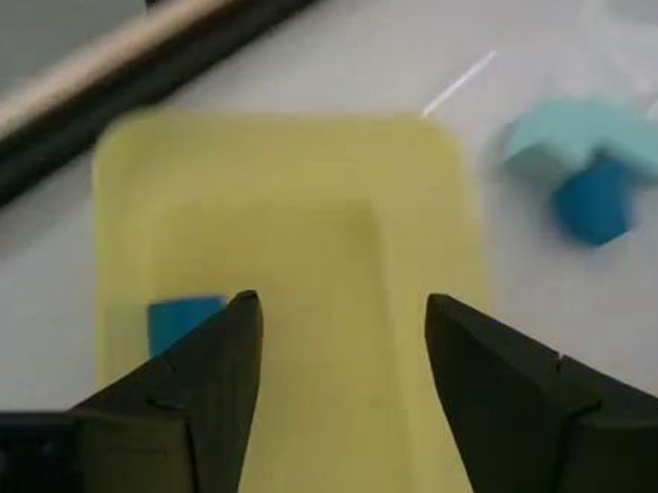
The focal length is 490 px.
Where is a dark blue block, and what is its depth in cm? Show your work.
Location: (591, 196)
Edge pixels: (562, 229), (630, 182)
Span in pixels = sqrt((630 - 562)^2 + (229 - 182)^2) = 83 px
Actual span ≈ 4.2 cm
Depth = focal length * actual span / span in pixels = 490 * 4.2 / 83 = 24.8 cm
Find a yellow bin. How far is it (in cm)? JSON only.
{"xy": [309, 209], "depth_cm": 23.1}
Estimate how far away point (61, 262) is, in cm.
20.6
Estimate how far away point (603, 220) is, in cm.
23.9
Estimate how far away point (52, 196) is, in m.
0.21
